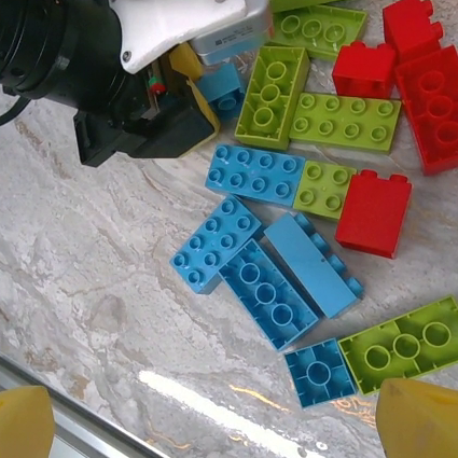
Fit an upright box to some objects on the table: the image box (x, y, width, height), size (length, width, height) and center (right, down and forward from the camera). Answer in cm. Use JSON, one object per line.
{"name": "green toy brick", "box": [290, 94, 111, 59], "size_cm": [6.2, 3.2, 1.5], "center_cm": [7.2, -6.6, 27.1]}

